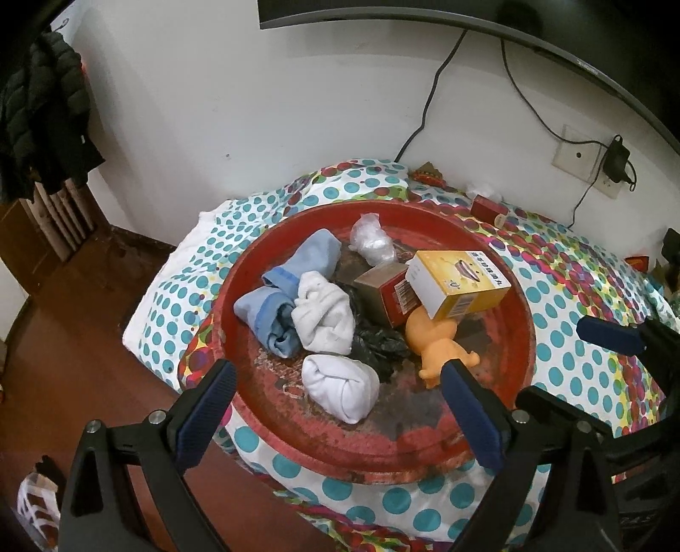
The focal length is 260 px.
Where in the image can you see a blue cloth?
[289, 293]

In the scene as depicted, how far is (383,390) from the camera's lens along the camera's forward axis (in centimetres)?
22.1

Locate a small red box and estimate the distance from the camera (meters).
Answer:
(487,208), 0.357 meters

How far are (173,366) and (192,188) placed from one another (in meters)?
0.65

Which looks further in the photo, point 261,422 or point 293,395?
point 293,395

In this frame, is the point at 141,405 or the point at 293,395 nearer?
the point at 293,395

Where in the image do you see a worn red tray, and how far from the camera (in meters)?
(383, 442), 0.190 meters

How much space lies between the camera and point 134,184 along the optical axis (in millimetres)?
874

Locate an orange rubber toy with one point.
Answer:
(434, 344)

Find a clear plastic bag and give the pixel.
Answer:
[372, 242]

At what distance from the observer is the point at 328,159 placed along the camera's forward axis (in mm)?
512

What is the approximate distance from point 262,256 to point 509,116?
0.45 metres

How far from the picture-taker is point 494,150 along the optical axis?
14.01 inches

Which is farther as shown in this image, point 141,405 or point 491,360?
point 141,405

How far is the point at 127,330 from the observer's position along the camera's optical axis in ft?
1.39

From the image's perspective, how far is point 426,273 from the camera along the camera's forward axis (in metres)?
0.19

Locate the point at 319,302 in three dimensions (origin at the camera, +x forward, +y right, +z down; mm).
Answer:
(205, -15, 11)

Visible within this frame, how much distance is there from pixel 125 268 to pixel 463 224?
1.65 m

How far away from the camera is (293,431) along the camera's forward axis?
0.648 feet

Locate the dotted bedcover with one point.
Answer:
(574, 297)

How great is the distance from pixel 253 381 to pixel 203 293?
26.4cm

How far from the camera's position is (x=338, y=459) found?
18.0 centimetres

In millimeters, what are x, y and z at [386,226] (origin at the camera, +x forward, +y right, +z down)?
(358, 67, -86)
